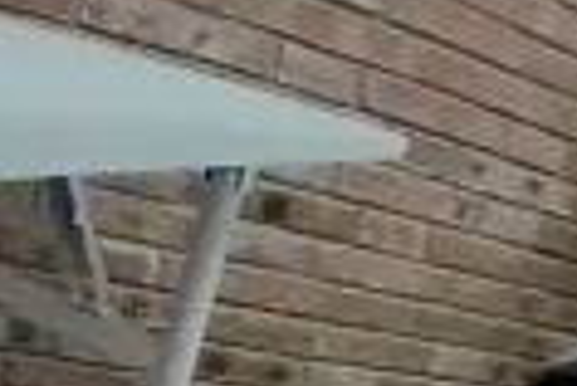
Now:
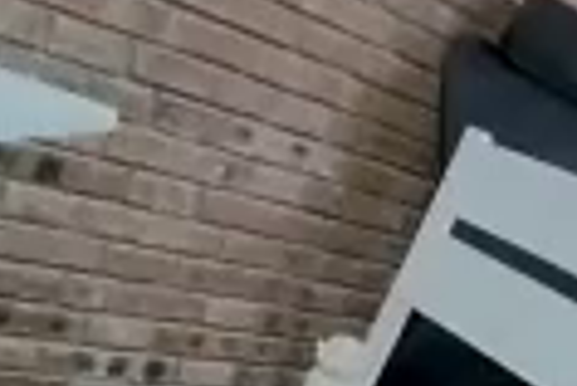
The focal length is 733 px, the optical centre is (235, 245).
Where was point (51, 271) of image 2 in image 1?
[274, 317]
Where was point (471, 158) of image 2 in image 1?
out of view
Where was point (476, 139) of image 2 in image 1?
out of view
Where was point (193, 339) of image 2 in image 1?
out of view
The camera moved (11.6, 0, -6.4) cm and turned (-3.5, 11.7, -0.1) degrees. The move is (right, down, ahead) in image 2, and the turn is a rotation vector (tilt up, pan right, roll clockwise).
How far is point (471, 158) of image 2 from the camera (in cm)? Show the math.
In image 1: out of view, so can't triangulate
Depth ~ 89.0 cm
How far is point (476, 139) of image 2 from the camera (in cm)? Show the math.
In image 1: out of view, so can't triangulate
Depth ~ 88.9 cm
